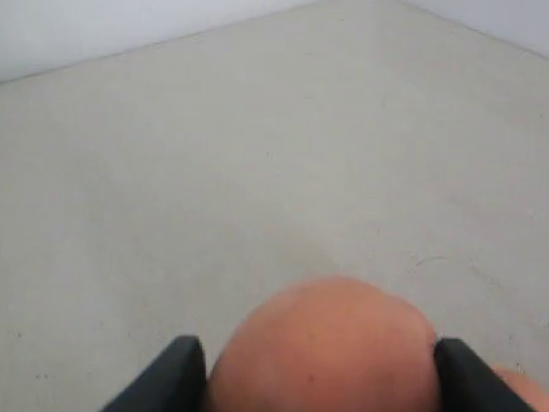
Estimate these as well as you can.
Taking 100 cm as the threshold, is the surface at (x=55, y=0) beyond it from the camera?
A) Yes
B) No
B
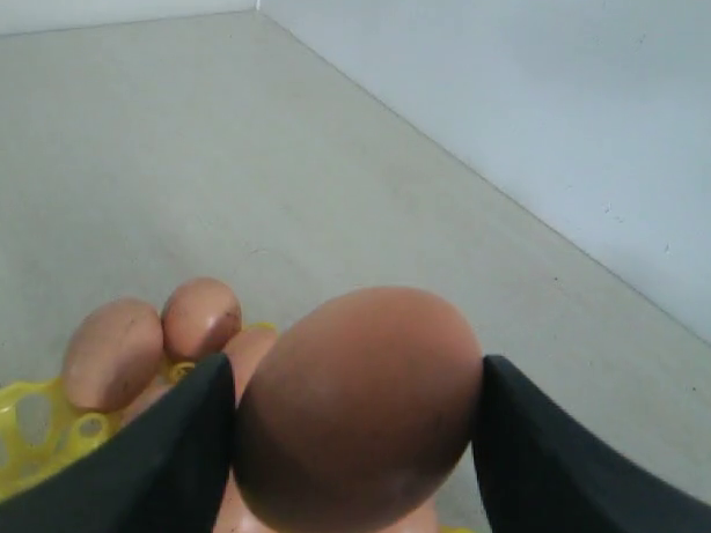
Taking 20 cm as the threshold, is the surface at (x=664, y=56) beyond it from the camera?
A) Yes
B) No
A
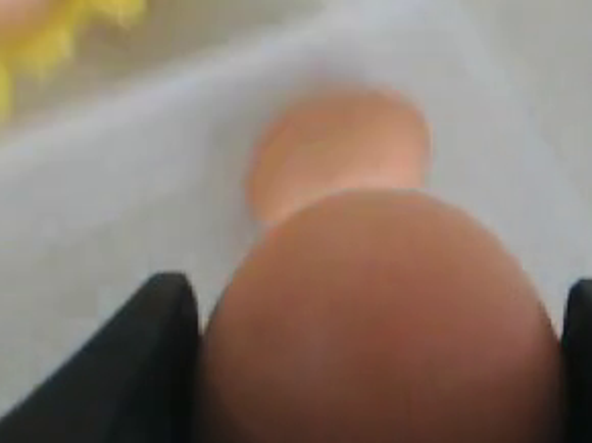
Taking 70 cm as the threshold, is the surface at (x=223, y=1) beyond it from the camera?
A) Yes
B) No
B
